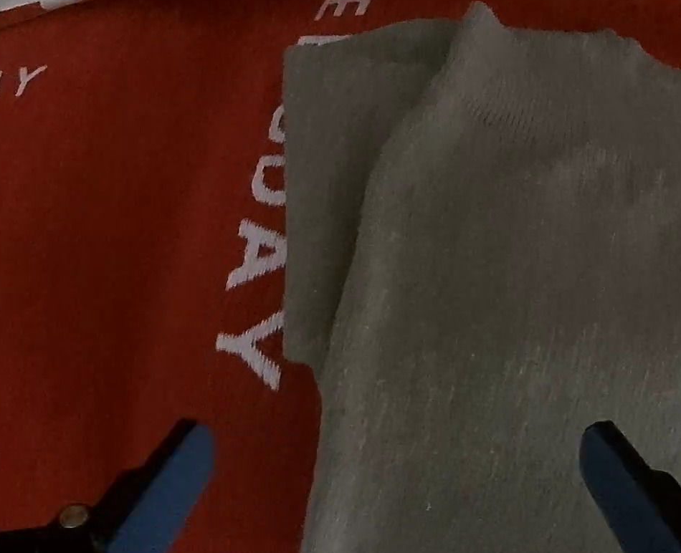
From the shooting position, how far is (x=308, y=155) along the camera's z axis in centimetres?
18.4

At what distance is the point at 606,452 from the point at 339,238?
11.9 centimetres

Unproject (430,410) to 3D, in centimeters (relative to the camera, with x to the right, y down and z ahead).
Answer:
(3.1, 4.7, 14.9)

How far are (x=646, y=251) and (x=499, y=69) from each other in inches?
4.46

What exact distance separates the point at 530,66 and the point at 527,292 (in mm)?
127

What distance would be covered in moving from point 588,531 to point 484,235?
0.128 m

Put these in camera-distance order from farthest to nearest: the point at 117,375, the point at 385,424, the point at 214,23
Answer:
the point at 214,23, the point at 117,375, the point at 385,424

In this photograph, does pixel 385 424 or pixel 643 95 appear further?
pixel 643 95

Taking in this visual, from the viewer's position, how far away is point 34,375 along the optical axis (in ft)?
0.601

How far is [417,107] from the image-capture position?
0.179 meters

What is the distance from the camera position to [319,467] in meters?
0.141

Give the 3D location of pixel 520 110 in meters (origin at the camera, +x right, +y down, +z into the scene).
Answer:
(0.083, -0.080, 0.187)

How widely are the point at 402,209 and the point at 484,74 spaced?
91 mm

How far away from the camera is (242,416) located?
17.5cm

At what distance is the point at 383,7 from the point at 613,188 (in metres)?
0.173

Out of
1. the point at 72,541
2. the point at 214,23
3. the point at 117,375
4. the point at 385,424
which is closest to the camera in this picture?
the point at 72,541

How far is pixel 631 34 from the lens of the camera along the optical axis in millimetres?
212

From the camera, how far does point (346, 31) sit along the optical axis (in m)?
0.231

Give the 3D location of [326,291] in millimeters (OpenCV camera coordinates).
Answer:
(-5, 6, 160)

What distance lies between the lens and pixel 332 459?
14.0cm

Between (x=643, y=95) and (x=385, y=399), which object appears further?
(x=643, y=95)

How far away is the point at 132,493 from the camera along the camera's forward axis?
2.97 inches

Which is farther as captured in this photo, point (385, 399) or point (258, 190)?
point (258, 190)
